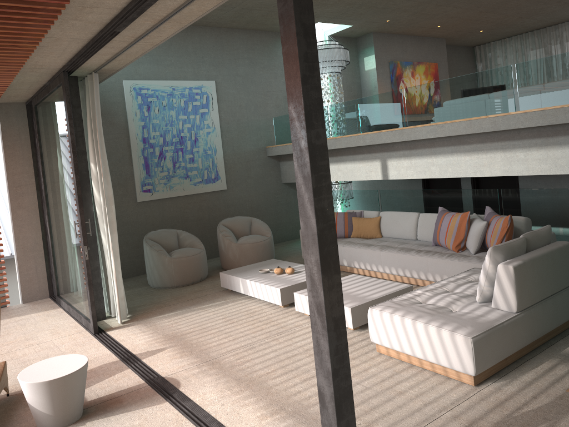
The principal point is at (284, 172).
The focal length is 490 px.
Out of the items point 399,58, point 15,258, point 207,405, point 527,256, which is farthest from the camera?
point 399,58

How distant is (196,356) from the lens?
4501 millimetres

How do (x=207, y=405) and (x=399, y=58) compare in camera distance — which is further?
(x=399, y=58)

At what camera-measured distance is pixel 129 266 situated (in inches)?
322

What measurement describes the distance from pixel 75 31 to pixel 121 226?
15.2ft

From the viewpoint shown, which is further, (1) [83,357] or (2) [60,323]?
(2) [60,323]

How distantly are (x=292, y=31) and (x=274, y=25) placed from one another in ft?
25.2

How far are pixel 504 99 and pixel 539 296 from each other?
2.86m

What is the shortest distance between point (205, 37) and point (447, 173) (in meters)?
5.07

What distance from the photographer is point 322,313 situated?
2.33 meters

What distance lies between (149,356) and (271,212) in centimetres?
543

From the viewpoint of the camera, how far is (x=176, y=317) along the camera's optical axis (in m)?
5.73

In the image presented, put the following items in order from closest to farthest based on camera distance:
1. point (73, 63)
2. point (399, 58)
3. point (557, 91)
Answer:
point (73, 63), point (557, 91), point (399, 58)

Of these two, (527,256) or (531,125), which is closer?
(527,256)

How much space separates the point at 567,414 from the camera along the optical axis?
2.98 m

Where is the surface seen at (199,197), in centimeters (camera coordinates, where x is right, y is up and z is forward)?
(-155, -46, 897)

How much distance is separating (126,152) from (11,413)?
4958mm

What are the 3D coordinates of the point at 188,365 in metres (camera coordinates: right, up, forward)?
(-0.84, -1.70, 4.32)

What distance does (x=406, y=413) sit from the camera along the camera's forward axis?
3.18m

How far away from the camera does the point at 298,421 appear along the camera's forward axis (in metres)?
3.23

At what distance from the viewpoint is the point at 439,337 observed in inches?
140

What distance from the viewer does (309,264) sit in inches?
93.3

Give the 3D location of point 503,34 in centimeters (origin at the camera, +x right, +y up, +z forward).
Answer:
(574, 361, 1288)
